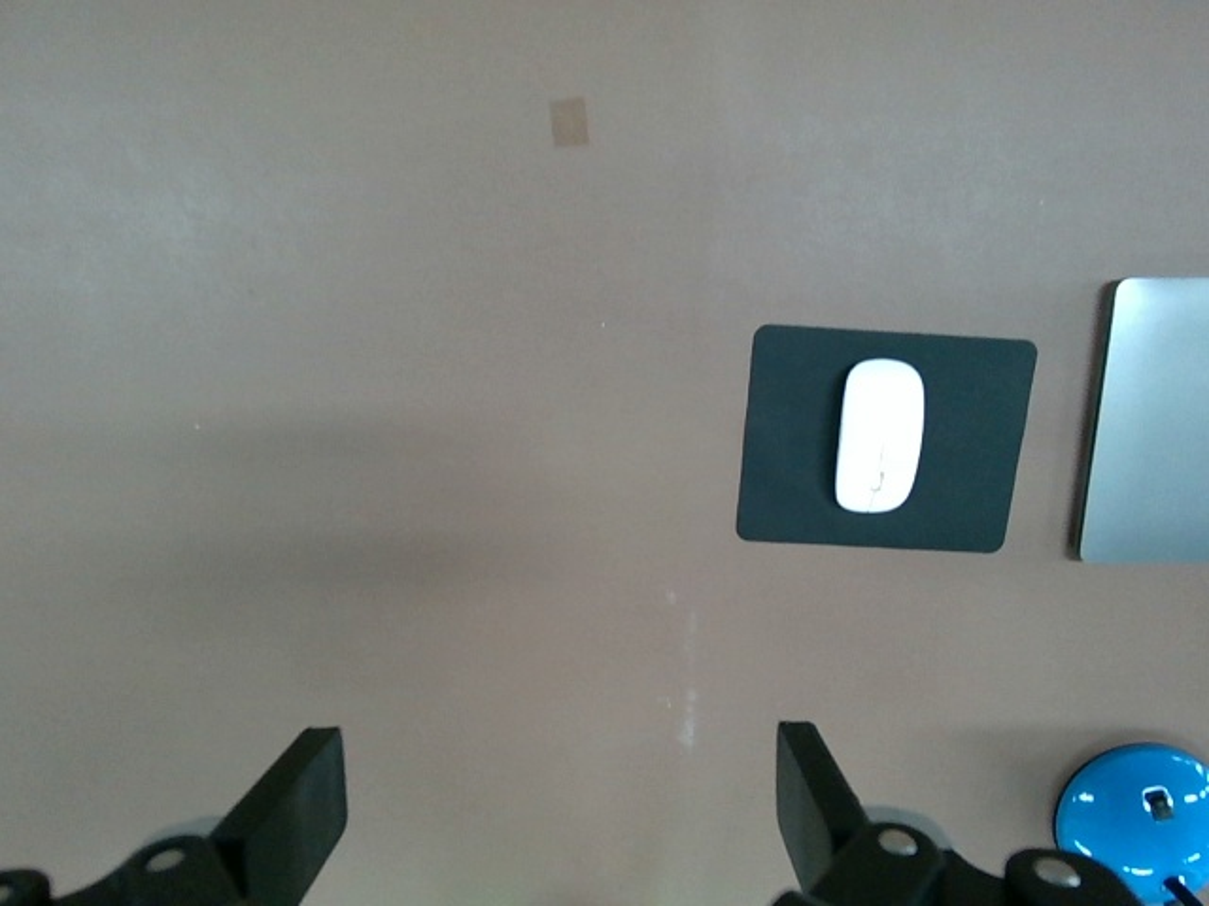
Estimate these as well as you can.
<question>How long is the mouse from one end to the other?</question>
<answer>I'd guess 0.111 m.</answer>
